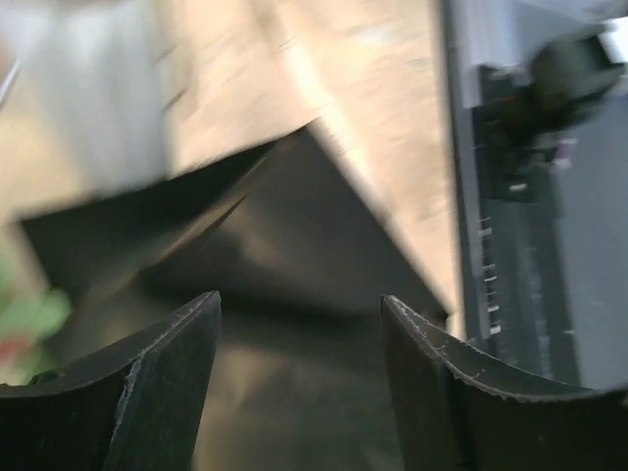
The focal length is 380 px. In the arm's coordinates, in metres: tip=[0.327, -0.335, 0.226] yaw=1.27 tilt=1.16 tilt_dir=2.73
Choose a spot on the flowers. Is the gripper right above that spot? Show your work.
Flowers: pixel (30, 319)
Going straight down, the gripper lands at: (248, 334)
Gap right in the image ≈ -0.152 m
Gap up in the image ≈ 0.004 m
Image right, in the arm's axes = (cos(yaw), sin(yaw)) = (cos(1.27), sin(1.27)) = (0.296, 0.955)
Image up, in the arm's axes = (-sin(yaw), cos(yaw)) = (-0.955, 0.296)
Move = gap right × image right + gap up × image up = -0.152 × (0.296, 0.955) + 0.004 × (-0.955, 0.296) = (-0.049, -0.144) m
Target = tip + move = (0.327, -0.335) + (-0.049, -0.144) = (0.278, -0.479) m
Length of the move = √((-0.049)² + (-0.144)²) = 0.152 m
Lined up (within 0.02 m)? 0.152 ≥ 0.02, so no
